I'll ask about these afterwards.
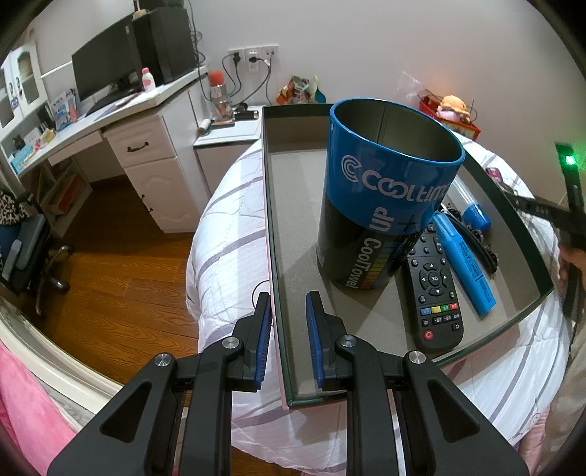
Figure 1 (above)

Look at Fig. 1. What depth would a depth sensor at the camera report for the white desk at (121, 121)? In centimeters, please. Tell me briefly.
Somewhere near 57.6 cm.
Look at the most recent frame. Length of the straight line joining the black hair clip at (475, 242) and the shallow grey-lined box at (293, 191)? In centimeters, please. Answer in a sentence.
I get 18.9 cm.
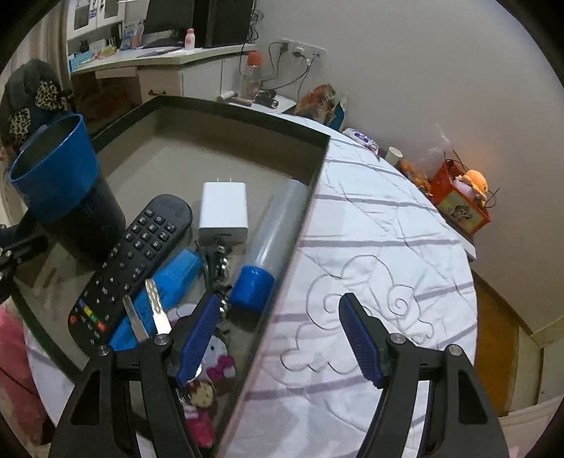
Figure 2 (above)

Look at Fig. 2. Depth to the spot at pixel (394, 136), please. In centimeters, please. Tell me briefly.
Somewhere near 86.2 cm.
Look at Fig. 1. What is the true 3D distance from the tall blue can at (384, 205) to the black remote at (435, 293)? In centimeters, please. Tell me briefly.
Around 9.5 cm, point to point.
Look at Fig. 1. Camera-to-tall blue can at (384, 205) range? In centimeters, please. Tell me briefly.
Roughly 8.4 cm from the viewpoint.
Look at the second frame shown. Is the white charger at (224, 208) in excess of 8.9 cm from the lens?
yes
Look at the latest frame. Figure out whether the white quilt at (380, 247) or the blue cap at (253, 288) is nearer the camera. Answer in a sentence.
The blue cap sits closer.
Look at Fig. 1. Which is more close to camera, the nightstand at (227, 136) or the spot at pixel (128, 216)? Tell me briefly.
Should be the nightstand at (227, 136).
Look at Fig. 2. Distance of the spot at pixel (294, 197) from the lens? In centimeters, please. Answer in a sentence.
I'd say 18.9 cm.
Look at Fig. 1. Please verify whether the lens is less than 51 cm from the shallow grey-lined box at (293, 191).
yes
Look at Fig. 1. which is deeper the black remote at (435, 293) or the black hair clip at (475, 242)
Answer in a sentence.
The black hair clip lies farther out.
